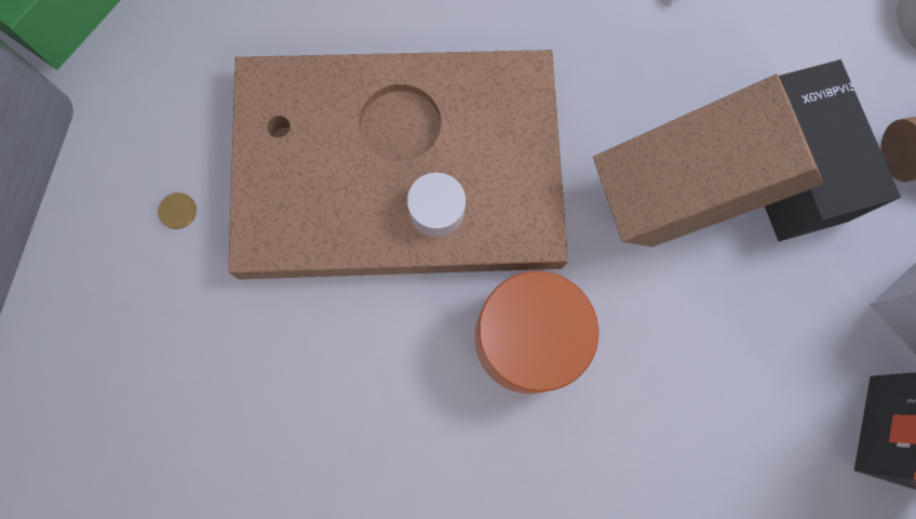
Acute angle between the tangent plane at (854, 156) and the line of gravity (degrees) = 90
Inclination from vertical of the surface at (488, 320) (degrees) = 90
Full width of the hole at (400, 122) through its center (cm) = 4
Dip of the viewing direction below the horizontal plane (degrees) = 78
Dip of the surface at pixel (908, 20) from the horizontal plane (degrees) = 86
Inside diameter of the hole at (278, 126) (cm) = 1
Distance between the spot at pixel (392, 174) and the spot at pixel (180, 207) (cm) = 11
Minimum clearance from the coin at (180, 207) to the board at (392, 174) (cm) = 2
